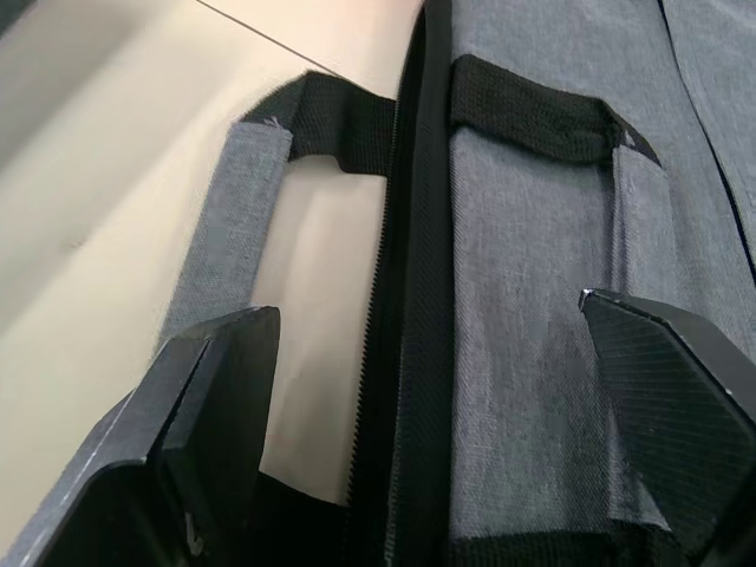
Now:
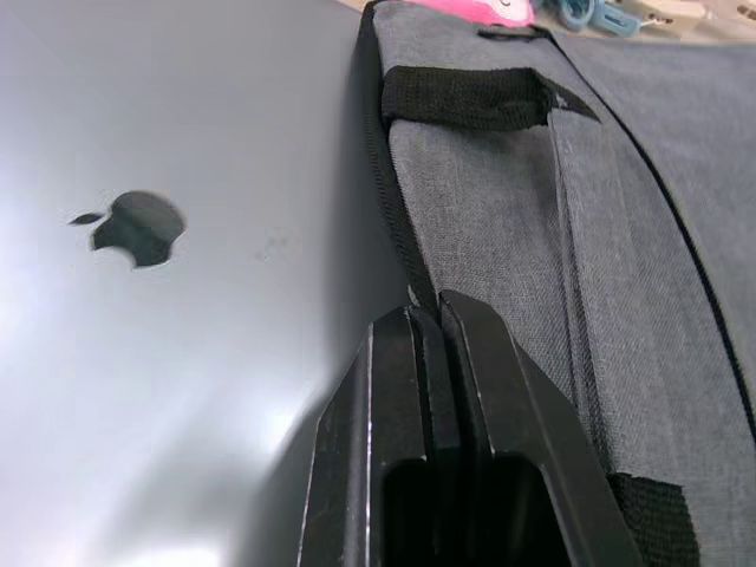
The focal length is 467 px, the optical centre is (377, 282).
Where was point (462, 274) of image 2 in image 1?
moved
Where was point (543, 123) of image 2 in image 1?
moved
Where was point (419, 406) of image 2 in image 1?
on the gripper
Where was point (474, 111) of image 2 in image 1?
moved
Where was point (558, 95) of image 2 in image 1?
moved
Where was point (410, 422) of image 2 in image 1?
on the gripper
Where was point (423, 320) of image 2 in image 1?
on the gripper
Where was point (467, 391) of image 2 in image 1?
on the gripper
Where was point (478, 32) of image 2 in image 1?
out of view
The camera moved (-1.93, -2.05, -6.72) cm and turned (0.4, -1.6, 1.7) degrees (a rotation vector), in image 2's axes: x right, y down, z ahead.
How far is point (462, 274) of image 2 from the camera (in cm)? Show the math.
In image 1: it moved, so can't triangulate
Estimated depth: about 10.3 cm
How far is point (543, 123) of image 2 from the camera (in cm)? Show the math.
In image 1: it moved, so can't triangulate
Estimated depth: about 13.9 cm
